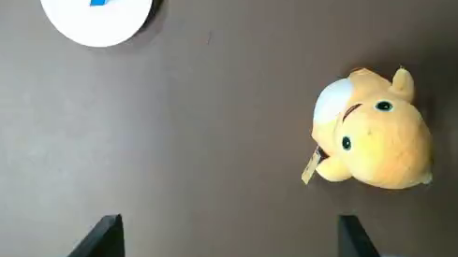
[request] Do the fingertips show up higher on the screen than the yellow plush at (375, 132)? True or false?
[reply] False
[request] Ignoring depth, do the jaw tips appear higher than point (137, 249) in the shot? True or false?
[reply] True
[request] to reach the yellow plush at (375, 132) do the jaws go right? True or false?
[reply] True
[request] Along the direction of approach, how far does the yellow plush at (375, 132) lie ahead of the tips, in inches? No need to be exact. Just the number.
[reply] 9
